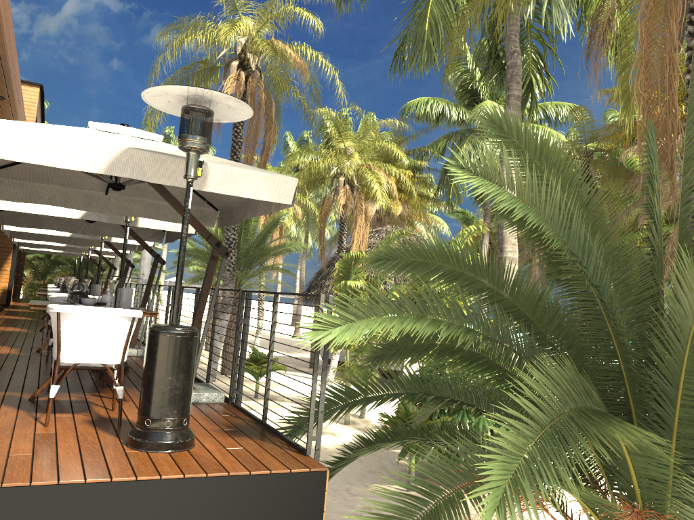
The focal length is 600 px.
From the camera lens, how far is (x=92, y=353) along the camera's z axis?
4.01 meters

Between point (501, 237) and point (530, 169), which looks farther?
point (501, 237)

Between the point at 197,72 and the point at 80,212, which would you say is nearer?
the point at 80,212

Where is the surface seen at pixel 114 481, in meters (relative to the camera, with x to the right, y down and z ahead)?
(-1.14, 1.15, 2.95)

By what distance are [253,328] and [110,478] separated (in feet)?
168

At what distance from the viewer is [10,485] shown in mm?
2745

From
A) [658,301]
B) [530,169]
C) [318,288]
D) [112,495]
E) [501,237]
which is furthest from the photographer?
[318,288]

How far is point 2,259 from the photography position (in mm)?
18607

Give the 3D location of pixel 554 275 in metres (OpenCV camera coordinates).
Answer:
(1.78, 0.24, 5.17)

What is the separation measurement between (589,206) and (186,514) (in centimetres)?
337

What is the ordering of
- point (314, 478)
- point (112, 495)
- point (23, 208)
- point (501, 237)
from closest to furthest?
point (112, 495) < point (314, 478) < point (23, 208) < point (501, 237)

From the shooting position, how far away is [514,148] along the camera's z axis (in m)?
4.59

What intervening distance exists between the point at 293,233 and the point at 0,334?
166 ft

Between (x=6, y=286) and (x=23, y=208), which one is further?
(x=6, y=286)

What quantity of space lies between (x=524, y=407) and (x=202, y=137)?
2.47m

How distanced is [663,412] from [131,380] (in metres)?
4.75

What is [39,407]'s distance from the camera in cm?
441

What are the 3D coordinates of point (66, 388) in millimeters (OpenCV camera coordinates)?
(-2468, 1229, 5280)

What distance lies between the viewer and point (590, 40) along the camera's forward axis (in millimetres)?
7154

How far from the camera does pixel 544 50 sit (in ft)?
43.9

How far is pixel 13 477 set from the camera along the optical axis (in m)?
2.83

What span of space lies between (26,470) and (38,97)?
1924 cm

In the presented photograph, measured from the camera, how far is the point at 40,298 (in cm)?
3045
